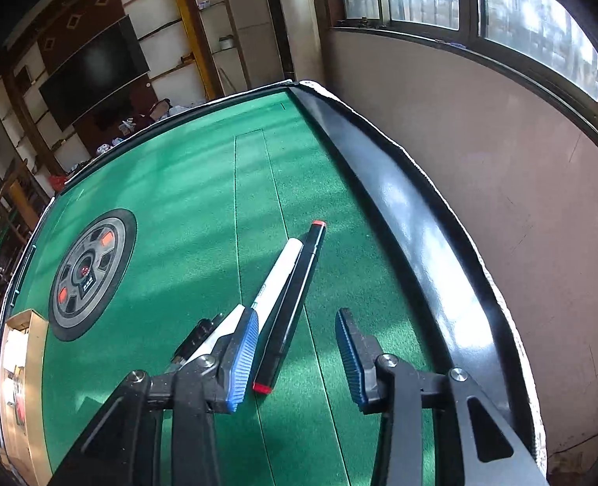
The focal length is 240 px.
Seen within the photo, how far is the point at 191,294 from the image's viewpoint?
20.3 cm

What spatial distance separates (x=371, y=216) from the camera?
0.227 meters

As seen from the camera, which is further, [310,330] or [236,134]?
[236,134]

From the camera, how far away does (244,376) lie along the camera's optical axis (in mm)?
80

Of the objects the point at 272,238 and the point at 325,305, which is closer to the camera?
the point at 325,305

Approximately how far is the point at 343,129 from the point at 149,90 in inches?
94.00

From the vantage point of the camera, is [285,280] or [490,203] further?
[490,203]

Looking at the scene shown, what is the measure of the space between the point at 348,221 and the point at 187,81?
7.905ft

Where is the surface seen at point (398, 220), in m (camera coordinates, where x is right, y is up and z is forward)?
(0.092, 0.021, 0.209)

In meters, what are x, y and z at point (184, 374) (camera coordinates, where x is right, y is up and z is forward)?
(-0.039, -0.044, 0.065)

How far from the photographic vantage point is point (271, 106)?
1.492ft

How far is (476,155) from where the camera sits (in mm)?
707

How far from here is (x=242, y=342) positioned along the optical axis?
8.8 centimetres

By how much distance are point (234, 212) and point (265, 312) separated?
5.20 inches

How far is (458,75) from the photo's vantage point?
23.76 inches

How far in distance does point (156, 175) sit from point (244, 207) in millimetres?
230

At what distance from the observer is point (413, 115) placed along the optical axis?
0.984 metres
